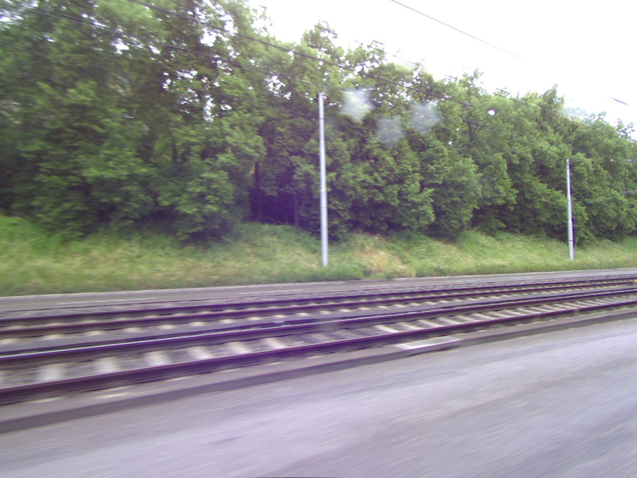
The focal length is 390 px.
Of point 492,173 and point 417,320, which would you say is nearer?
point 417,320

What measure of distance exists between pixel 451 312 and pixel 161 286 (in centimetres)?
1250

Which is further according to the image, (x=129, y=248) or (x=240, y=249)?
(x=240, y=249)

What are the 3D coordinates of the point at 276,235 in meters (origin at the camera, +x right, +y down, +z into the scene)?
(-2.74, -0.24, 25.01)

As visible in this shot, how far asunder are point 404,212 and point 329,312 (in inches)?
904

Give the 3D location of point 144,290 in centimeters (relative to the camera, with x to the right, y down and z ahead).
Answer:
(-751, 213, 1651)

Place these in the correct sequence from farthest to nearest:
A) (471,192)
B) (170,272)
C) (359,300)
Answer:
(471,192) → (170,272) → (359,300)

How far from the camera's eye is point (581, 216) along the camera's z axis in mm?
45642

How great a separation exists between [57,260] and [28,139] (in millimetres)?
6171

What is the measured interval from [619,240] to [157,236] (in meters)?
60.2

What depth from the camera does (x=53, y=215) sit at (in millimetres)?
17873

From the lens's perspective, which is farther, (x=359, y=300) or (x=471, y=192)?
(x=471, y=192)

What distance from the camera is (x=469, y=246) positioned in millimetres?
34880

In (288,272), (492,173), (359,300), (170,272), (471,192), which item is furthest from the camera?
(492,173)

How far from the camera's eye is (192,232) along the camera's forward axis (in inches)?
848

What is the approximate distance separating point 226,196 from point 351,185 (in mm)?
9905

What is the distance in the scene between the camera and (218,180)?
64.9 ft

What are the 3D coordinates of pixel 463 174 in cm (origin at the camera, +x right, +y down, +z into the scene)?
(1172, -506, 3259)

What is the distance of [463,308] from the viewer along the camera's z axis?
10.2 metres

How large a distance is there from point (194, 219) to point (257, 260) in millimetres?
4071

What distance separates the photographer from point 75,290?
15.0 meters

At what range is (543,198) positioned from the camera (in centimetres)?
4260

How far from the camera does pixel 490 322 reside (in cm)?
814
